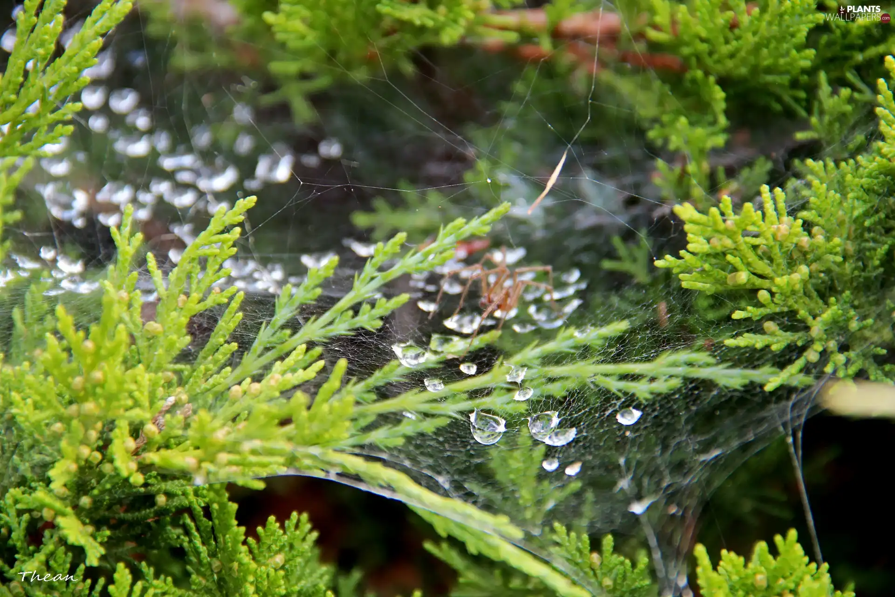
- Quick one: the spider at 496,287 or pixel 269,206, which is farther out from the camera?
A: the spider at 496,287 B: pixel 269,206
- B
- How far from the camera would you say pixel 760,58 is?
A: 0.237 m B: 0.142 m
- B
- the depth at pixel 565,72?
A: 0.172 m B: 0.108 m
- A
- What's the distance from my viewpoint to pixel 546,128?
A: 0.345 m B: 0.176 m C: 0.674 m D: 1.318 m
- B
